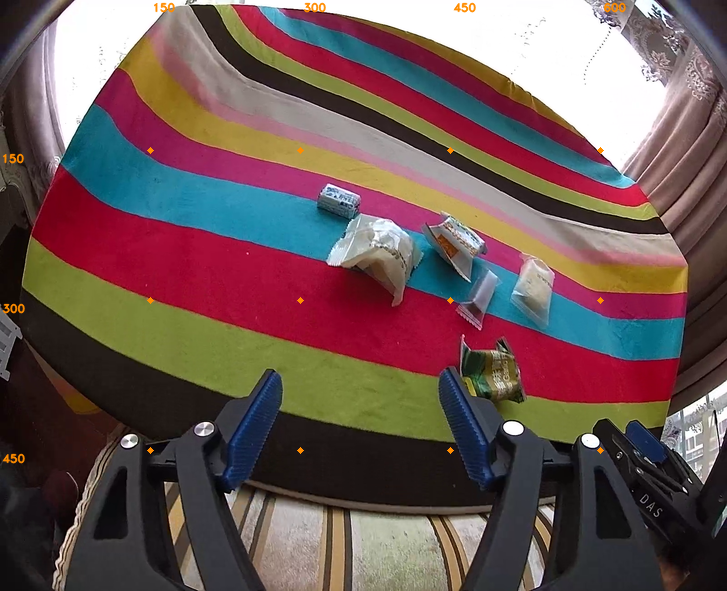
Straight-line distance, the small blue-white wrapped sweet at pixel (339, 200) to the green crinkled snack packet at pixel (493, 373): 18.1 centimeters.
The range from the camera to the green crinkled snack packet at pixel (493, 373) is 17.6 centimeters.
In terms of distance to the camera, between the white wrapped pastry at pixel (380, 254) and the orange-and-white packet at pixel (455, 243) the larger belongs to the orange-and-white packet.
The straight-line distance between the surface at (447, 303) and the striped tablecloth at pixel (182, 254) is 20.8 centimeters.
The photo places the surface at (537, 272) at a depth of 24.9 centimeters.
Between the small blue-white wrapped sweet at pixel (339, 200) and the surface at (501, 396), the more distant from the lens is the small blue-white wrapped sweet at pixel (339, 200).
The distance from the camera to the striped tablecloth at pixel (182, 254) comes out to 17.3 centimeters.
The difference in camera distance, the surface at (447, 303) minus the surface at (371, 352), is 3.8 centimeters.
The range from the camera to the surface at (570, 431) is 18.8 centimeters.
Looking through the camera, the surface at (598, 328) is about 27.9 centimeters away.
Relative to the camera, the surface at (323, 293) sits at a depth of 19.1 centimeters.
